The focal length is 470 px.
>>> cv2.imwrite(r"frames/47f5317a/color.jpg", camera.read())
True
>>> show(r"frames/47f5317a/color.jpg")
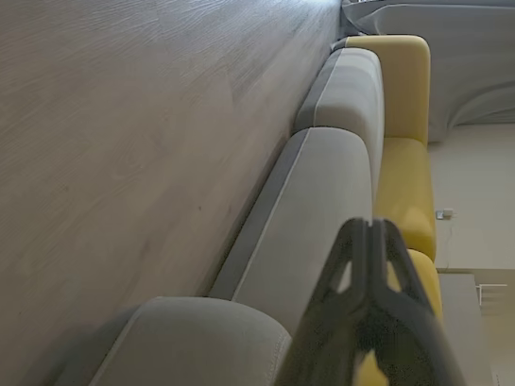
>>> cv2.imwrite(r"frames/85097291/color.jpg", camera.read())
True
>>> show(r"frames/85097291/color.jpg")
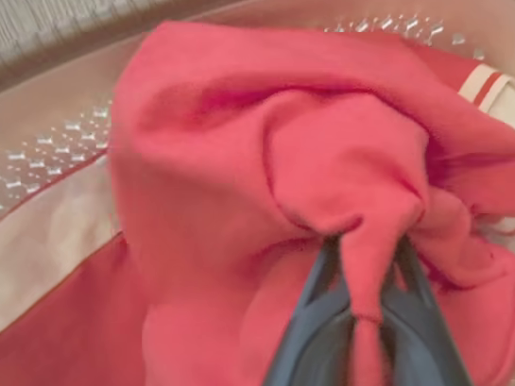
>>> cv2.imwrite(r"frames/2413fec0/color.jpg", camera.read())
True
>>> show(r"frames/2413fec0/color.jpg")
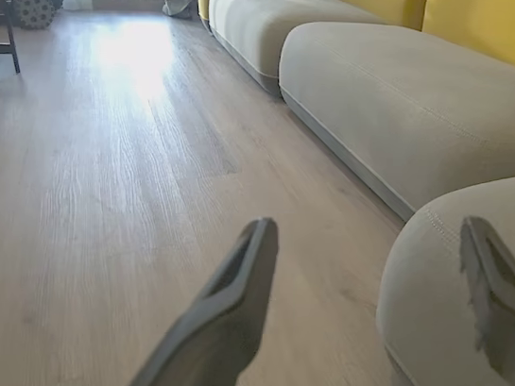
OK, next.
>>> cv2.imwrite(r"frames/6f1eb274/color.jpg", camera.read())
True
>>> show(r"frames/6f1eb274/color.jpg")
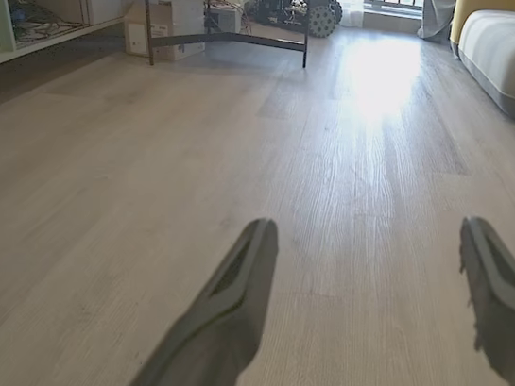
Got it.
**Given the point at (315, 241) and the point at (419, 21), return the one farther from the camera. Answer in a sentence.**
It's the point at (419, 21).

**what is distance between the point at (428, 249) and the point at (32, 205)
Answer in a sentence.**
It comes to 0.88 m.

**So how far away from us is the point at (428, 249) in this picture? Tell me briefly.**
0.99 m from the camera.

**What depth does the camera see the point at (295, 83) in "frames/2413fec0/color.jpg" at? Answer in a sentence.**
It's 1.62 m away.

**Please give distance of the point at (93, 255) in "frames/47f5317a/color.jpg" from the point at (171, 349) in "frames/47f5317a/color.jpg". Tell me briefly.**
Straight line: 0.25 m.

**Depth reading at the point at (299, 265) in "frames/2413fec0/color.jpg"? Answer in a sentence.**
The camera is 1.03 m from the point at (299, 265) in "frames/2413fec0/color.jpg".

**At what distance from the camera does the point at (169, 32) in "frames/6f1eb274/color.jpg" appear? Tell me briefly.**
Maybe 2.28 m.

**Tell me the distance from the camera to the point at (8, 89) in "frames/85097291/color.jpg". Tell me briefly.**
0.17 m, roughly.

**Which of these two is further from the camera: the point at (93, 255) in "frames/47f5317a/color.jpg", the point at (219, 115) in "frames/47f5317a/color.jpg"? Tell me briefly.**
Probably the point at (219, 115) in "frames/47f5317a/color.jpg".

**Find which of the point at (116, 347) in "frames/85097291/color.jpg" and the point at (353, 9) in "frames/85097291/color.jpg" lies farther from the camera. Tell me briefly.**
Probably the point at (116, 347) in "frames/85097291/color.jpg".

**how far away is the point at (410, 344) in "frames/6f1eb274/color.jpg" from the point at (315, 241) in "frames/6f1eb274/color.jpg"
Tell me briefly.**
Somewhere around 0.34 m.

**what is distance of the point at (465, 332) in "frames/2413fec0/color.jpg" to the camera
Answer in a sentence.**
I'd say 0.49 m.

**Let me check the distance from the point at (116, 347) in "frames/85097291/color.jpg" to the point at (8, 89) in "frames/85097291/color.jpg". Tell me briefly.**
Estimated: 0.12 m.

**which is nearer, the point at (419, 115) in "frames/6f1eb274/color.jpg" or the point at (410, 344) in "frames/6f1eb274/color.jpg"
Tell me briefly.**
the point at (410, 344) in "frames/6f1eb274/color.jpg"

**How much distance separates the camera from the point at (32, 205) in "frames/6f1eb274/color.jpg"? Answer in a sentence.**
I'd say 1.18 m.

